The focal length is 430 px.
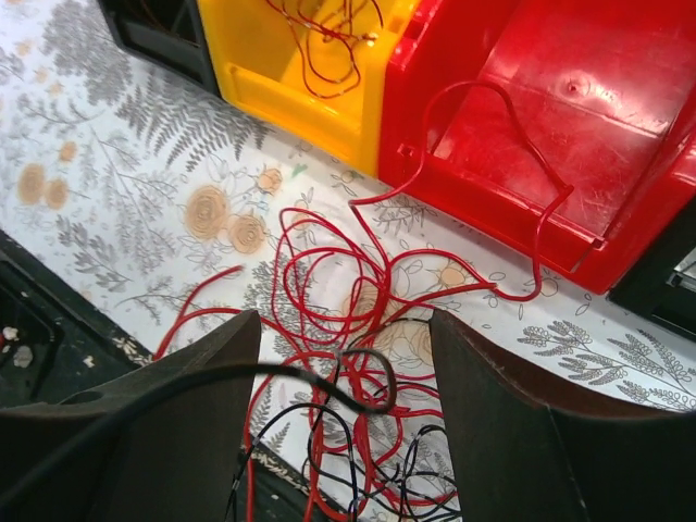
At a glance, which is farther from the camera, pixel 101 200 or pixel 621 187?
pixel 101 200

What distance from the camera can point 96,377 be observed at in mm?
347

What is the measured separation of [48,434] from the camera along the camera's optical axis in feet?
0.149

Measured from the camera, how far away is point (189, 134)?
1.055ft

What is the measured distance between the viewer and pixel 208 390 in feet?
0.310

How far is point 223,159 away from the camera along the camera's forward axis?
1.006 feet

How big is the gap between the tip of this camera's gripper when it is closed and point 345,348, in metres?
0.113

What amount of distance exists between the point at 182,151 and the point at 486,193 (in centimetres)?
23.6

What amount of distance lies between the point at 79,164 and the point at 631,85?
40.8 cm

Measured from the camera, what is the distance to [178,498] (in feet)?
0.258

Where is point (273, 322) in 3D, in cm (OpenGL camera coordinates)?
(-4.9, -3.7, -28.0)

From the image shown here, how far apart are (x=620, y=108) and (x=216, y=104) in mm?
257

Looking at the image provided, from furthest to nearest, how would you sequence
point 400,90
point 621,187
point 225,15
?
point 225,15, point 621,187, point 400,90

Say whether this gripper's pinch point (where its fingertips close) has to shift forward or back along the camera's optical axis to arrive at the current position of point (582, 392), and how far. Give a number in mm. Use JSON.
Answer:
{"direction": "back", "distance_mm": 71}

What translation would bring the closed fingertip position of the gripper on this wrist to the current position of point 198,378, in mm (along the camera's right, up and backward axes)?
(-30, -4, 61)

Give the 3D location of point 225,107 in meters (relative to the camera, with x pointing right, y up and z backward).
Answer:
(-0.090, 0.116, -0.310)

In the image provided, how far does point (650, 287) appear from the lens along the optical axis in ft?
0.536

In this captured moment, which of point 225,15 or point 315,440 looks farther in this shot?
point 315,440

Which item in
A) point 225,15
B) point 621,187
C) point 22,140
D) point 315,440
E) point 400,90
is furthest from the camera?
point 22,140

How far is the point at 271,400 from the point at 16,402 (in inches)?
10.43

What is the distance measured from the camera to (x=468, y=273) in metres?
0.234

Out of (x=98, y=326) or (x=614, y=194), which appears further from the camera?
(x=98, y=326)

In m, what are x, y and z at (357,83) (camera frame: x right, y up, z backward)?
(0.005, 0.113, -0.264)

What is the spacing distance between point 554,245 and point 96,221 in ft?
1.139

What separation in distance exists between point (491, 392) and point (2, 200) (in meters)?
0.497

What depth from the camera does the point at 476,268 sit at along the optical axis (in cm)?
23.2

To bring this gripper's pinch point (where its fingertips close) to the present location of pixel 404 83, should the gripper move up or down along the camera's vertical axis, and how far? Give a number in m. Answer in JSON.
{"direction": "up", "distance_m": 0.096}
